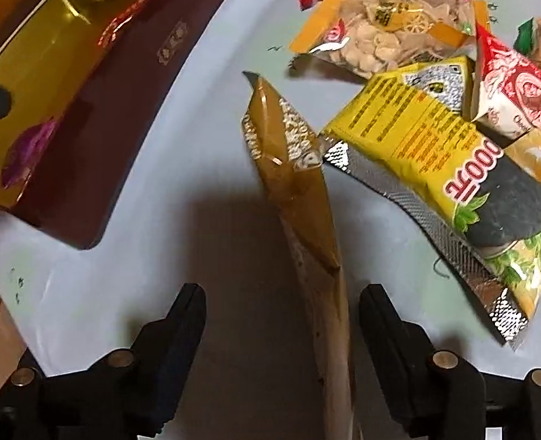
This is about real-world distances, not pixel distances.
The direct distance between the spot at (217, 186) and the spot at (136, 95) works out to 7.6 cm.
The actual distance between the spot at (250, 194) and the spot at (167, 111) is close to 8.6 cm.
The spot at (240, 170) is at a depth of 16.6 cm.
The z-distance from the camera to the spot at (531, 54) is 13.2 cm.
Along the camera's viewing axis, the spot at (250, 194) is 15.9 cm out.
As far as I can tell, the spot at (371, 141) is 12.8 cm from the camera.
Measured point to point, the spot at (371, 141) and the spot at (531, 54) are 11.6 cm apart.
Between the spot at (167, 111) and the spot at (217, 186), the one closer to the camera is the spot at (217, 186).
